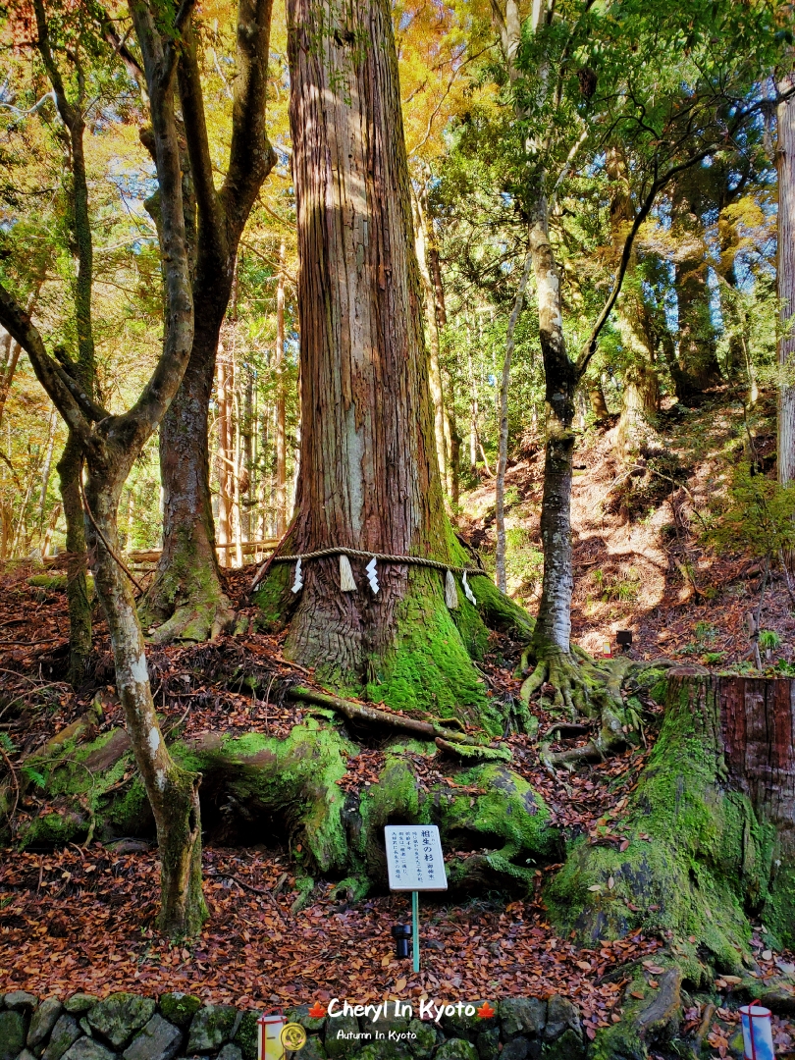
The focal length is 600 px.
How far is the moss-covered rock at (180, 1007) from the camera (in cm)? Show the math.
Edge pixels: (158, 1004), (201, 1004)
Actual span ≈ 17.5 cm
Apparent span = 201 − 158 = 43 px
Distance from the camera = focal length × actual span ÷ apparent span = 600 × 17.5 ÷ 43 = 244.2 cm
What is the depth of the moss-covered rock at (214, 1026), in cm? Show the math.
Edge pixels: (189, 1028), (233, 1028)
Actual span ≈ 17.5 cm
Apparent span = 233 − 189 = 44 px
Distance from the camera = focal length × actual span ÷ apparent span = 600 × 17.5 ÷ 44 = 238.6 cm
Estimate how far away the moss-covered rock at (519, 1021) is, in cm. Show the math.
Edge pixels: (499, 1016), (545, 1016)
Actual span ≈ 18.7 cm
Apparent span = 545 − 499 = 46 px
Distance from the camera = focal length × actual span ÷ apparent span = 600 × 18.7 ÷ 46 = 243.9 cm
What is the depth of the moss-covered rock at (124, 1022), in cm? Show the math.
Edge pixels: (153, 999), (109, 1044)
Actual span ≈ 24.9 cm
Apparent span = √((153 − 109)² + (1044 − 999)²) = 63 px
Distance from the camera = focal length × actual span ÷ apparent span = 600 × 24.9 ÷ 63 = 237.1 cm
